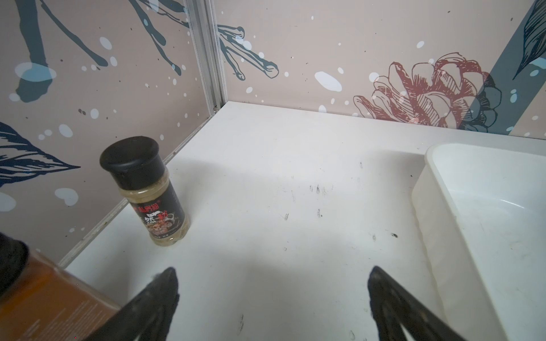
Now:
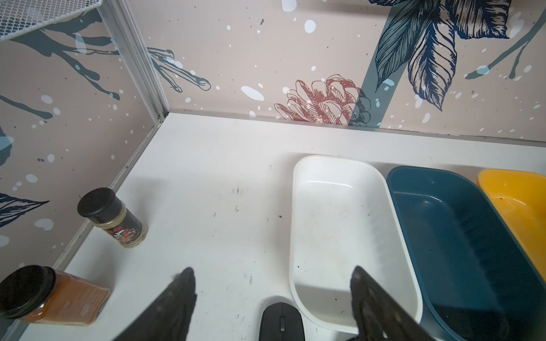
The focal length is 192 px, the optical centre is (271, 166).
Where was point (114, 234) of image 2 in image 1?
[145, 217]
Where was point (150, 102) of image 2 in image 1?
[209, 89]
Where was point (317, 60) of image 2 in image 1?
[428, 32]
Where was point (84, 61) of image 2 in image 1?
[153, 19]
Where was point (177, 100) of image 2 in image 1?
[237, 90]
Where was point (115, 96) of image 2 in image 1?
[177, 70]
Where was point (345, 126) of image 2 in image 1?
[454, 129]
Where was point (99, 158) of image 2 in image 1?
[148, 134]
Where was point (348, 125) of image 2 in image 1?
[458, 129]
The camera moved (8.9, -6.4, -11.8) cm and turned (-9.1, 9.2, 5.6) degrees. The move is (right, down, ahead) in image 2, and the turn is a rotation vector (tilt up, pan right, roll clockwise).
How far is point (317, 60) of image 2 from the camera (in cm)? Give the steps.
Same point in image 1: (428, 32)
Lens distortion: small, but non-square pixels can throw off triangulation
Depth ≈ 45.2 cm
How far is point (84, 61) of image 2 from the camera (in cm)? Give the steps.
Same point in image 1: (153, 19)
Lens distortion: small, but non-square pixels can throw off triangulation
Depth ≈ 35.7 cm
